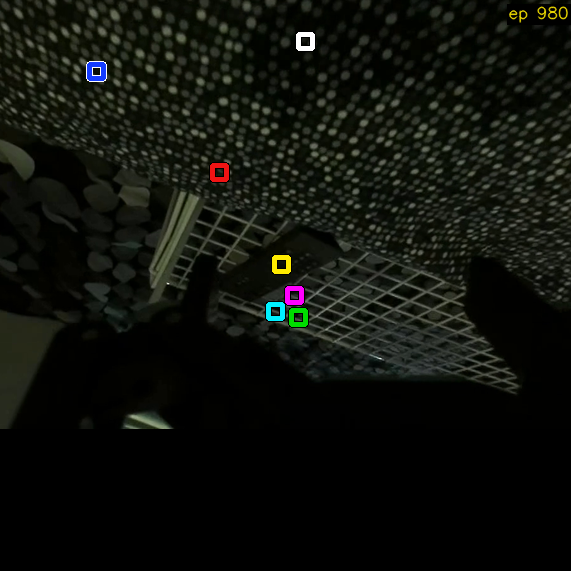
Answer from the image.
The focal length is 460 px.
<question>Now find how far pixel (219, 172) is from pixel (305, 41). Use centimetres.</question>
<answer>10.3 cm</answer>
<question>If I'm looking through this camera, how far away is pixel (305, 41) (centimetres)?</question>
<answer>19.6 cm</answer>
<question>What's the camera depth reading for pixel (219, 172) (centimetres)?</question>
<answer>27.5 cm</answer>
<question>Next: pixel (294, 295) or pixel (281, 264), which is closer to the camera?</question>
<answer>pixel (281, 264)</answer>
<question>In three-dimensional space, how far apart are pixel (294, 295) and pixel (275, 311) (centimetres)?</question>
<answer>6.0 cm</answer>
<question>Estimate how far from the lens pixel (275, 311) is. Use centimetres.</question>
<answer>55.9 cm</answer>
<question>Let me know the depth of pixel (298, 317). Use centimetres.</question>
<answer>56.1 cm</answer>
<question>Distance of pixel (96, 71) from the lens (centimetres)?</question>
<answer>21.9 cm</answer>
